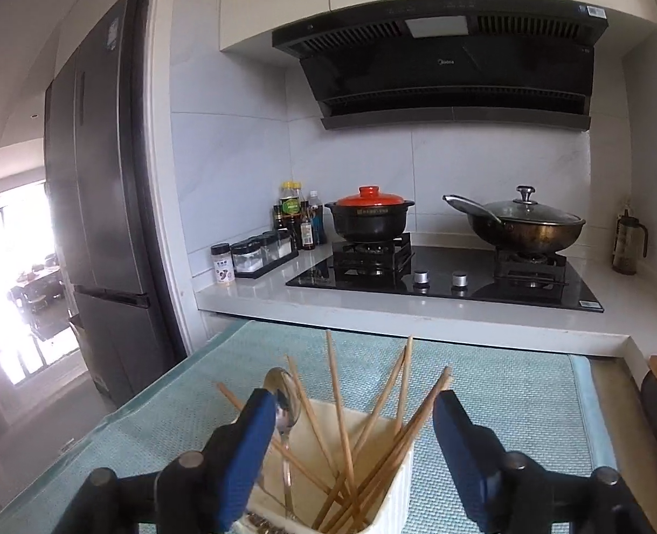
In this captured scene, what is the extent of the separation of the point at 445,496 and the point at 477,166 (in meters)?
0.983

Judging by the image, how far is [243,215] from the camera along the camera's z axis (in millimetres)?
1042

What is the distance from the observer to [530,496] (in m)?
0.051

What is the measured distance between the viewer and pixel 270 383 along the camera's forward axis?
0.303 meters

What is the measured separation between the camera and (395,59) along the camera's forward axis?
820 millimetres

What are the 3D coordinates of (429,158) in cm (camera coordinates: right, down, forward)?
(33.2, -37.4, 104.5)

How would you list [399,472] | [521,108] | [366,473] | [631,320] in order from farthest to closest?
[521,108] > [631,320] > [366,473] > [399,472]

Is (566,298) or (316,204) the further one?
(316,204)

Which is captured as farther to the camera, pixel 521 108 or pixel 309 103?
pixel 309 103

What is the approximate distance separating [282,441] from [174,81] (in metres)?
0.885

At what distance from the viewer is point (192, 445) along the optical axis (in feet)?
1.294

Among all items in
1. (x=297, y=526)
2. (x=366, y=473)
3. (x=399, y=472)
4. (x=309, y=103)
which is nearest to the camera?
(x=297, y=526)

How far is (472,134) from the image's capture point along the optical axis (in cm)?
95.8

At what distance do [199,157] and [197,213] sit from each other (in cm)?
16.1

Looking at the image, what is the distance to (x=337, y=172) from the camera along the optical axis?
3.943 feet

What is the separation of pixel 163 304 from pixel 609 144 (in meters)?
1.469

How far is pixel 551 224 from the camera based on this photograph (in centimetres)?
59.2

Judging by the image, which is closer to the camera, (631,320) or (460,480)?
(460,480)

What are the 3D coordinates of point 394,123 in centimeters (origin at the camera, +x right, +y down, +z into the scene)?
(21.8, -50.7, 106.3)

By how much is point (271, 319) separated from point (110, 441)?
45.4 centimetres

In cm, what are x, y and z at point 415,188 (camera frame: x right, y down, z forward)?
(29.6, -27.5, 109.6)

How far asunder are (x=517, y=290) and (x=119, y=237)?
43.92 inches

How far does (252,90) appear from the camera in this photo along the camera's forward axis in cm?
101.5
